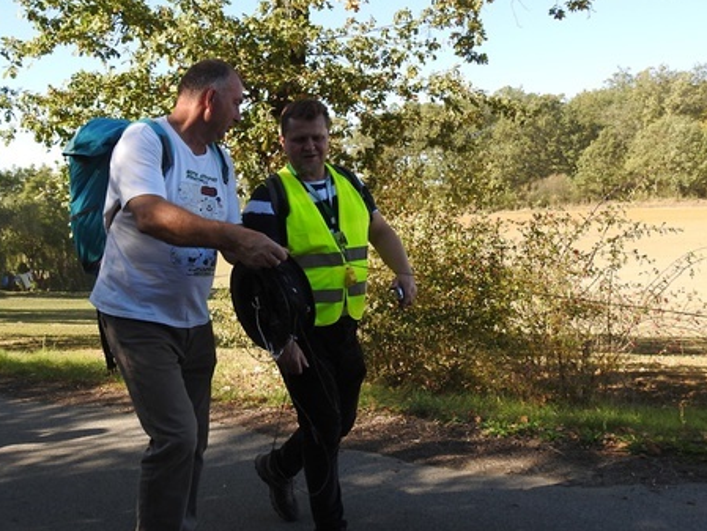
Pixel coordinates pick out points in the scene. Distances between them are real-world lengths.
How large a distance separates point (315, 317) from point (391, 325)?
4675mm

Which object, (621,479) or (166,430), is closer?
(166,430)

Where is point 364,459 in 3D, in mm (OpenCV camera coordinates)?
(64, 1183, 5274)

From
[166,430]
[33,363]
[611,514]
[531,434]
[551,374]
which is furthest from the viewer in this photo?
[33,363]

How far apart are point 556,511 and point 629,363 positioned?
17.1 feet

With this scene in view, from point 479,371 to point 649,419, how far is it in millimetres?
2220

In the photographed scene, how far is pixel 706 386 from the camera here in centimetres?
1089

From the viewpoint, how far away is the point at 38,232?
215 feet

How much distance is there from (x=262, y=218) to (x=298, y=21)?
228 inches

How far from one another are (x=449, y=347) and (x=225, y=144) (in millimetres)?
3330

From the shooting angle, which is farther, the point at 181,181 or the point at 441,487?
the point at 441,487

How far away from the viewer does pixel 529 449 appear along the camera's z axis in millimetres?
5270

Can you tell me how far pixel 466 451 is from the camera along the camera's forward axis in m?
5.34

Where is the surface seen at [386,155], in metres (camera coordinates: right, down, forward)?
(0.38, -1.29, 9.89)

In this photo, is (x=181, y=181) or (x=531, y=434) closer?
(x=181, y=181)

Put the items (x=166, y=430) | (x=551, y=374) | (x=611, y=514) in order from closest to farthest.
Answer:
(x=166, y=430) < (x=611, y=514) < (x=551, y=374)

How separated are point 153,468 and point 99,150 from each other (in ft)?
4.54

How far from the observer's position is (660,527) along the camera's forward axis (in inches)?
157

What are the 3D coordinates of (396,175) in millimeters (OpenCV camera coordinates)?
(468, -998, 9412)

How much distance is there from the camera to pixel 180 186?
3.51 meters

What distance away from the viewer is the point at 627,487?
4.57 m

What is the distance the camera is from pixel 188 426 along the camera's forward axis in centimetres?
343

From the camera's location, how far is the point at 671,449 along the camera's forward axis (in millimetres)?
5120
